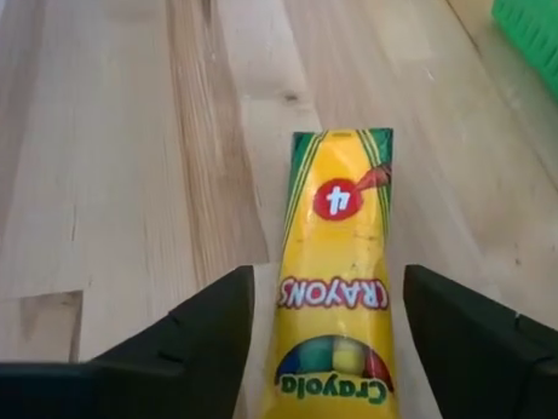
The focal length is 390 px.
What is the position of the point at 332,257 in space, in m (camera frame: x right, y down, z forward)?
(0.015, 0.013, 0.108)

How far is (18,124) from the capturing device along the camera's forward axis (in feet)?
0.515

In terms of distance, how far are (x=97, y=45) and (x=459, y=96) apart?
0.564 ft

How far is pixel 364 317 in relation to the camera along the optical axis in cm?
9.6

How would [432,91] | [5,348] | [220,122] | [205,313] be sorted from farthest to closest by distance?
1. [432,91]
2. [220,122]
3. [5,348]
4. [205,313]

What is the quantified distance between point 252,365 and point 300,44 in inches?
6.00

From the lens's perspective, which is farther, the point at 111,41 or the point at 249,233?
the point at 111,41

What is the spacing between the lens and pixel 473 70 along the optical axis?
195mm

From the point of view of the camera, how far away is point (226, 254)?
133 millimetres

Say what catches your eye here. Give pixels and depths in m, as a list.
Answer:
- yellow-and-green crayon box (337, 251): 0.108 m

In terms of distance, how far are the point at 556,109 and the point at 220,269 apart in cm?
17.6

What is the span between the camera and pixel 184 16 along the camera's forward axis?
0.658ft

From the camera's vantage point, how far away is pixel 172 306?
0.123 metres

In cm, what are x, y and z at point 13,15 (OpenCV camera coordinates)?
(-12.6, -9.3, 19.1)

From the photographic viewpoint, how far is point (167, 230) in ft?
0.448

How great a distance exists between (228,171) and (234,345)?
3.23 inches

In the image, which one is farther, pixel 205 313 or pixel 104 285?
pixel 104 285

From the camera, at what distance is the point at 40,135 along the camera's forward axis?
155mm
